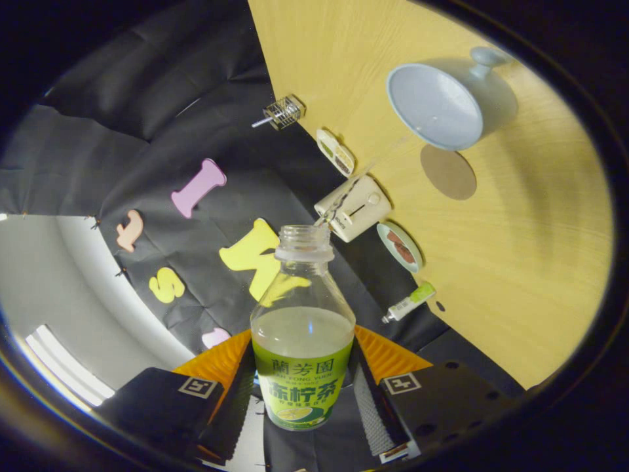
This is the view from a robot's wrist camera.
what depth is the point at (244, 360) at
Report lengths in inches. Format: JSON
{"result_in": 3.5}
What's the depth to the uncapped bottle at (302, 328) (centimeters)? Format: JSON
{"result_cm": 9.2}
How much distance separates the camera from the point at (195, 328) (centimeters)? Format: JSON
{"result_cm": 84.9}
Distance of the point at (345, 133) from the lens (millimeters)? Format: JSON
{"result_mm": 442}
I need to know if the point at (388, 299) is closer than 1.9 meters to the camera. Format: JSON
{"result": true}
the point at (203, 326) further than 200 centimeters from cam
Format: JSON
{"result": false}
